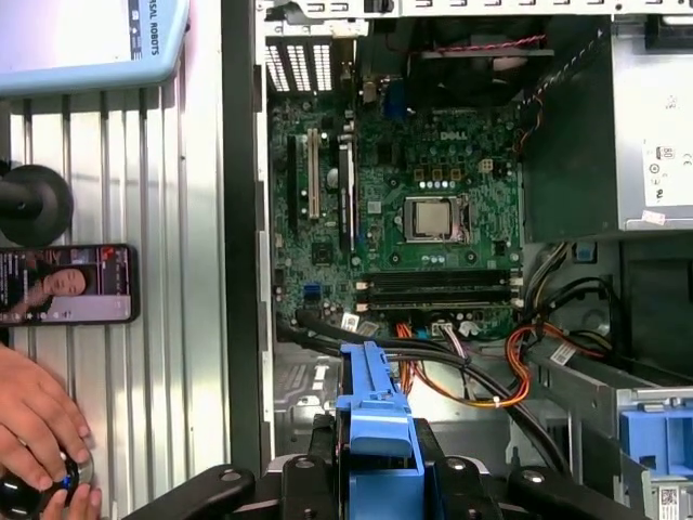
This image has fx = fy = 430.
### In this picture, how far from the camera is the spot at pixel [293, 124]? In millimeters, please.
About 424 millimeters.

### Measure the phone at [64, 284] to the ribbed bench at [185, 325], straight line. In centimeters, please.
About 12.5 centimeters.

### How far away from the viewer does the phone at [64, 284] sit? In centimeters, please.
About 42.3 centimeters.

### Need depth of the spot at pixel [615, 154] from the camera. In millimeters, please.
About 285 millimeters.

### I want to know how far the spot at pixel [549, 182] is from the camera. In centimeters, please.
About 38.0 centimeters.

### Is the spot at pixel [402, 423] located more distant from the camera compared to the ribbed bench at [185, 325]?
No.

